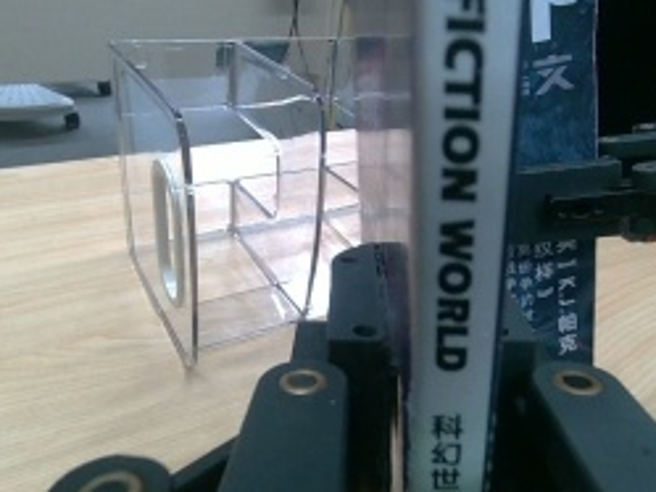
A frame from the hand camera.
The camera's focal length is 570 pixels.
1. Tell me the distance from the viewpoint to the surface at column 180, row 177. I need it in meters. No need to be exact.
0.26
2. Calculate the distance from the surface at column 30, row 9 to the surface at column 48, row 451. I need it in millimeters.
1356
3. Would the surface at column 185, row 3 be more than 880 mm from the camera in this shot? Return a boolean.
True
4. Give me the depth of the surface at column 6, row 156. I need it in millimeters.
1713
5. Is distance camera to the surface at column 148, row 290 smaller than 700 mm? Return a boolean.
True
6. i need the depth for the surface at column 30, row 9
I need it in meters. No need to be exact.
1.33
